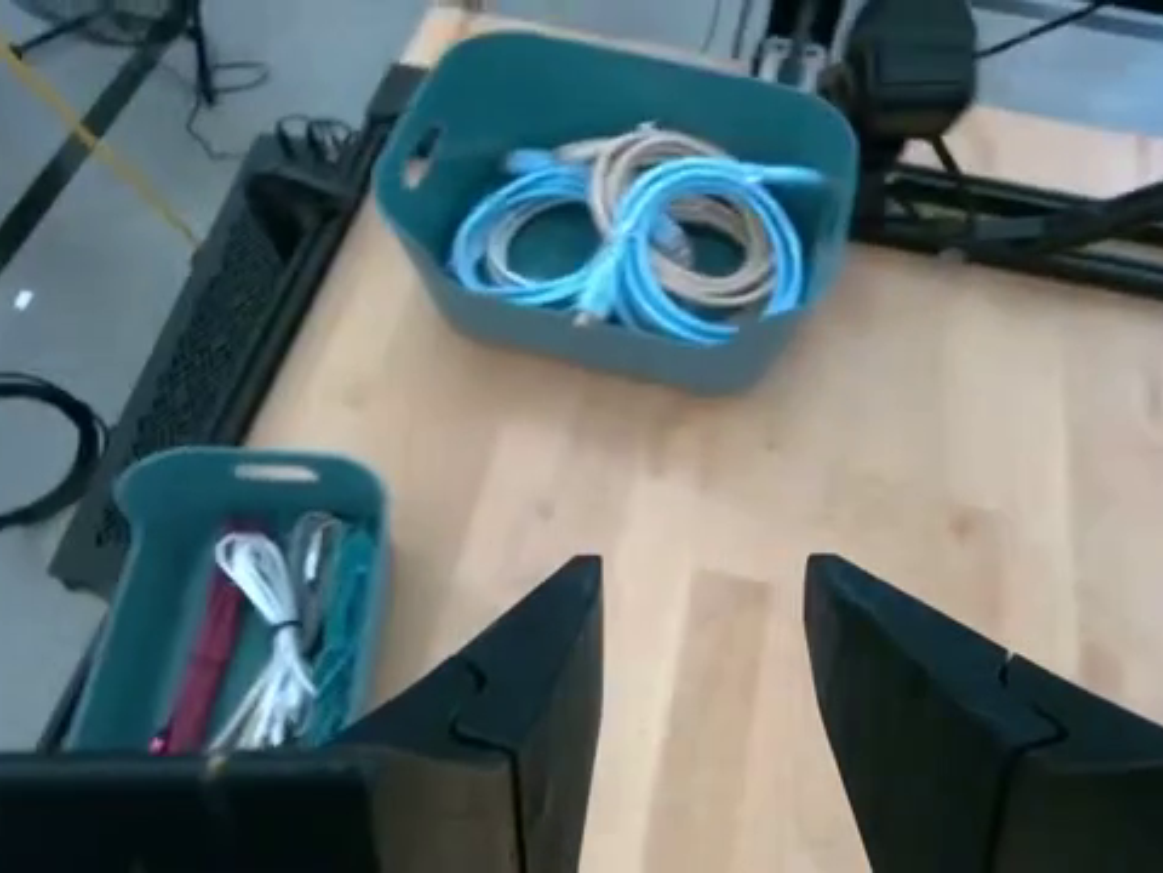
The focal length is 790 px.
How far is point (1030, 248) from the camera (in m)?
0.588
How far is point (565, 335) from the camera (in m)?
0.498
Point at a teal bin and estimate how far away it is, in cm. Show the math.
Pixel: (522, 88)
Endpoints: (574, 360), (646, 56)
Apparent span = sqrt((646 - 574)^2 + (360 - 56)^2) = 312 px
Real span: about 21.4 cm
Distance from the camera = focal length * real span / apparent span = 790 * 21.4 / 312 = 54.2 cm
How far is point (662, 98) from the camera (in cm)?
54.1
